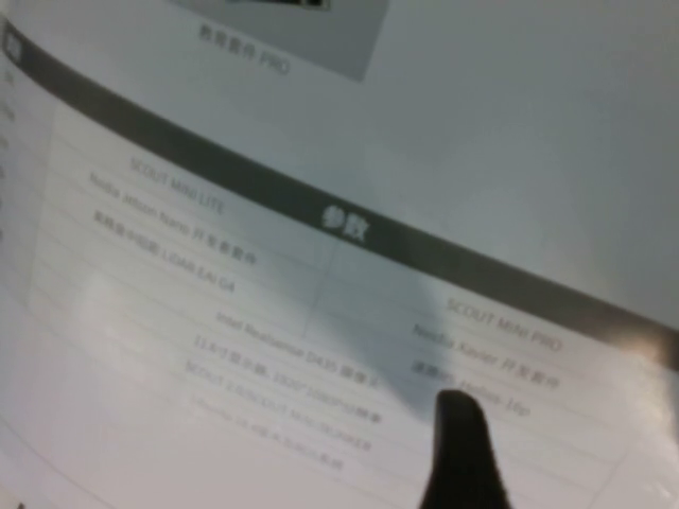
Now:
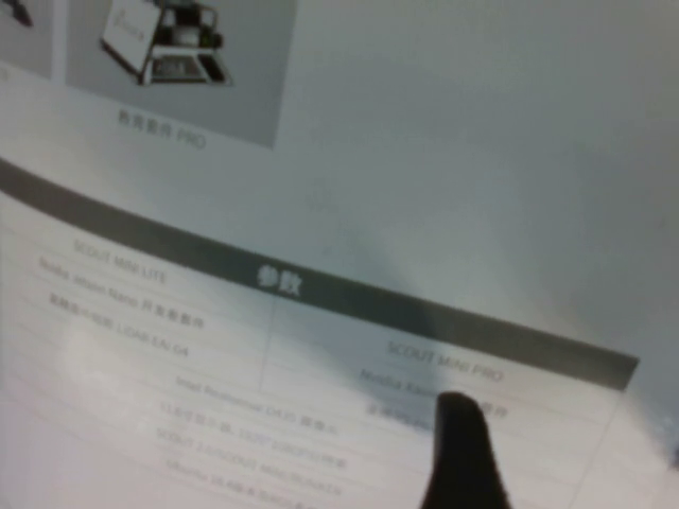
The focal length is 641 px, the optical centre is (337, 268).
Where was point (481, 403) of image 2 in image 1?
[533, 371]
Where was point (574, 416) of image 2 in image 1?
[626, 393]
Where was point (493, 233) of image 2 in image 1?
[579, 199]
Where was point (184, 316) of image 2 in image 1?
[236, 250]
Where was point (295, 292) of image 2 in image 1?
[360, 237]
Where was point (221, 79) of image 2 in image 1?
[317, 2]
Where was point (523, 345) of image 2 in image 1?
[588, 316]
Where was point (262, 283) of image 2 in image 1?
[326, 224]
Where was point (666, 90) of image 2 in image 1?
out of view
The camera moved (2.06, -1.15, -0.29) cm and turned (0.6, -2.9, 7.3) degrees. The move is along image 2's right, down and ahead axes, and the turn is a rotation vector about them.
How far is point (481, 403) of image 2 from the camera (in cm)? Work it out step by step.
In image 1: (533, 371)
Lens distortion: small
With the camera's turn undone = (533, 371) rotated by (-0.6, 2.9, -7.3) degrees = (582, 351)
Parallax in x = 582 - 481 = 101 px
Pixels from centre = 582 - 337 = 245 px
Depth = (focal length · move right - pixels from centre · move ahead) / parallax = (641 · 2.06 - 245 · (-0.29)) / 101 = (1320.46 - (-71.05)) / 101 = 1391.51 / 101 = 13.8 cm
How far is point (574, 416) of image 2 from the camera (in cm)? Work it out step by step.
In image 1: (626, 393)
Lens distortion: small
With the camera's turn undone = (626, 393) rotated by (-0.6, 2.9, -7.3) degrees = (681, 362)
Parallax in x = 681 - 574 = 107 px
Pixels from centre = 681 - 337 = 344 px
Depth = (focal length · move right - pixels from centre · move ahead) / parallax = (641 · 2.06 - 344 · (-0.29)) / 107 = (1320.46 - (-99.76)) / 107 = 1420.22 / 107 = 13.3 cm
